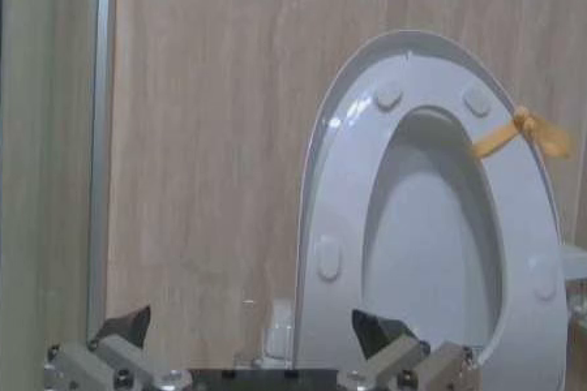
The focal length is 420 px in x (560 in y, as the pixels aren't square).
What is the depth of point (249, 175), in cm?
99.0
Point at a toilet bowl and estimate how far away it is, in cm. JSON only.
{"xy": [436, 237], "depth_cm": 68.6}
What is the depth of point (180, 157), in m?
1.00
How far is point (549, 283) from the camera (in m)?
0.59
